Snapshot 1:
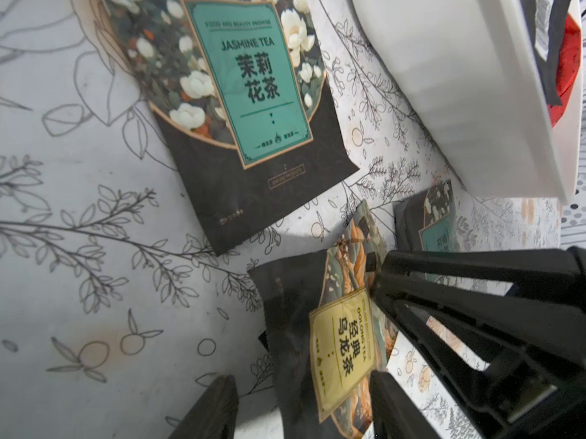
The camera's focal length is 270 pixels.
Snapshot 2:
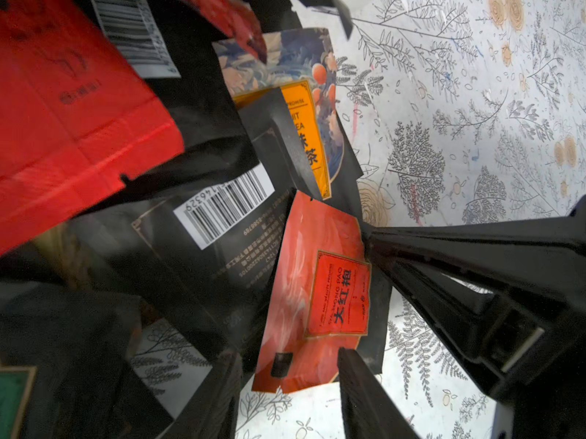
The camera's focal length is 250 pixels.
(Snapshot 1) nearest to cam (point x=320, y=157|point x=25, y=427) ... point x=25, y=427
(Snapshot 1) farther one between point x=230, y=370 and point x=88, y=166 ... point x=230, y=370
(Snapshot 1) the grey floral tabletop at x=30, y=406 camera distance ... 6.6 cm
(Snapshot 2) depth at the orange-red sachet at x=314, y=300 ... 11.3 cm
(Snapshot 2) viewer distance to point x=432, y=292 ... 12.8 cm
